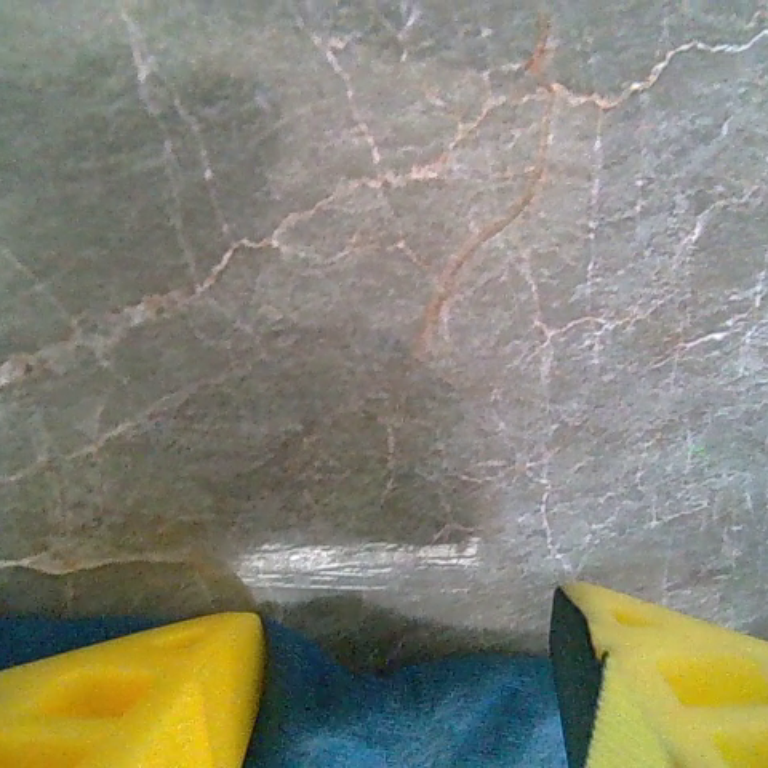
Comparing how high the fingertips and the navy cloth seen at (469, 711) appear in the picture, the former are higher.
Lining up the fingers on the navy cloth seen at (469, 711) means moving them 0.4 inches to the right and 0.8 inches down.
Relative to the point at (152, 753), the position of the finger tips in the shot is higher.
